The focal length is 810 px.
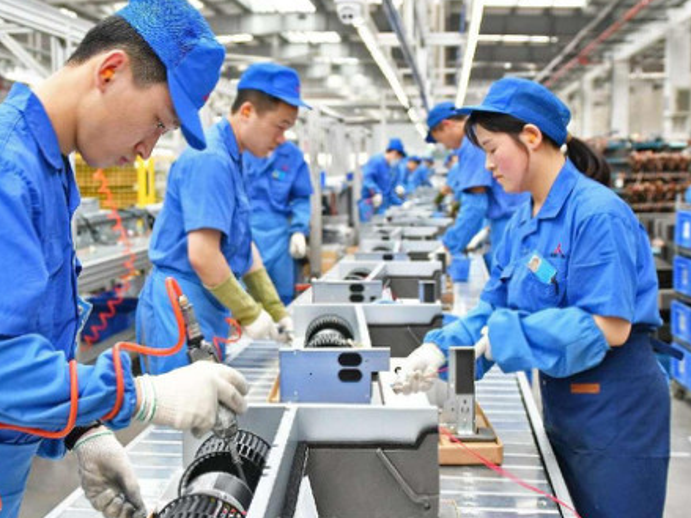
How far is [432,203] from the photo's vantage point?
38.4 feet

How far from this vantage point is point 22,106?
125cm

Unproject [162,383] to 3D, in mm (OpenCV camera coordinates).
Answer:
(-282, 192, 1236)

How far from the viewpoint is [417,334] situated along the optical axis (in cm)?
268

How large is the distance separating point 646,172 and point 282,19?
594 cm

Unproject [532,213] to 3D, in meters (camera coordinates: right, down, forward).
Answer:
(0.51, -0.12, 2.22)

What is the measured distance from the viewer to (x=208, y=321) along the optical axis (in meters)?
2.90

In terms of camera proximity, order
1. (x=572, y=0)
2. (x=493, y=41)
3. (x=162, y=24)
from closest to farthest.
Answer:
(x=162, y=24), (x=572, y=0), (x=493, y=41)

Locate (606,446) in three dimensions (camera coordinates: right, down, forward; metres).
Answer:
(0.63, 0.45, 1.97)

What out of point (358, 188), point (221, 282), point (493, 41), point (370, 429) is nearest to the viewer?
point (370, 429)

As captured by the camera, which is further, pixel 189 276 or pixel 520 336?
pixel 189 276

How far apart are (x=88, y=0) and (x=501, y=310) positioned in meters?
9.34

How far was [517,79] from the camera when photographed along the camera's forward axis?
2034 millimetres

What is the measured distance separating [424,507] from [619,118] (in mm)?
15043

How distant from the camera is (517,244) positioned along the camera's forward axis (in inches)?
86.3

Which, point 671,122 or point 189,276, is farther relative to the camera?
point 671,122

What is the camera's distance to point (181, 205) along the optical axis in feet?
9.05

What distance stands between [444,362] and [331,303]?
29.3 inches

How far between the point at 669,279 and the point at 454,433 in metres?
5.70

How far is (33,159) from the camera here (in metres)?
1.21

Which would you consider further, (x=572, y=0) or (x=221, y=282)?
(x=572, y=0)

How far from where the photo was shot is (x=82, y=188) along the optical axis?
6338 millimetres

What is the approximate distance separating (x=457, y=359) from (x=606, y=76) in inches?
657
